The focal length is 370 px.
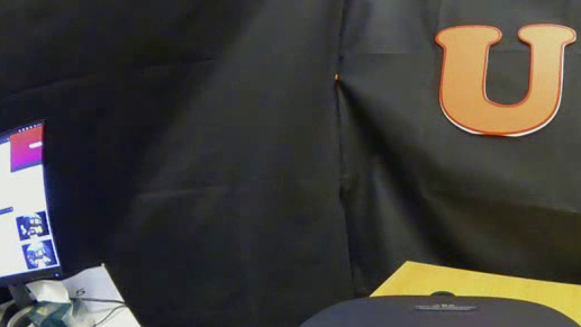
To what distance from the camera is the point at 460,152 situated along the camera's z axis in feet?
2.248

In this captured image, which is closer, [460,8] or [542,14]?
[542,14]

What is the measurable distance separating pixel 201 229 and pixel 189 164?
0.570 feet

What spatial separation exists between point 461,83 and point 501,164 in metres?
0.226

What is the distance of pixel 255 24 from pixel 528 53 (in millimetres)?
636

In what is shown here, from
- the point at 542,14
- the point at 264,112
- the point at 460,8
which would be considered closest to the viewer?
the point at 542,14

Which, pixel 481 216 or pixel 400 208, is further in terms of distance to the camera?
pixel 400 208

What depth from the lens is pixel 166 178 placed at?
0.807 metres

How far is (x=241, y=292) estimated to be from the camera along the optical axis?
88.5 cm

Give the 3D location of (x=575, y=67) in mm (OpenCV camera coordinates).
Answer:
(498, -241, 494)

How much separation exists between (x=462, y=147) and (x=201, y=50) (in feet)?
2.143

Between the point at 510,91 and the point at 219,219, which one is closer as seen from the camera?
the point at 510,91

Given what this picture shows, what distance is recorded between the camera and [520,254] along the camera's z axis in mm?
594

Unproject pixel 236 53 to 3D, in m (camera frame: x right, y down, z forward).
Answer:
(-0.155, -0.299, 0.837)

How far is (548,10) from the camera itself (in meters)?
0.533

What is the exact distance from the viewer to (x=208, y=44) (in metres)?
0.802

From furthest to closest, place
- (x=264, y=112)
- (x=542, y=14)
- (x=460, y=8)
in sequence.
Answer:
(x=264, y=112)
(x=460, y=8)
(x=542, y=14)

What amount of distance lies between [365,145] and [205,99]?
431 millimetres

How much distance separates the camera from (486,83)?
651 millimetres

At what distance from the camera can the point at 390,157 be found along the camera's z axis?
2.743ft

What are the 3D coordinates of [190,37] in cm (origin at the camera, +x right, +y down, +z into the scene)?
(-26.7, -33.0, 77.6)

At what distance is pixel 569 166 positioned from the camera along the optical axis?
0.507m

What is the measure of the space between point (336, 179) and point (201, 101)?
1.439 feet
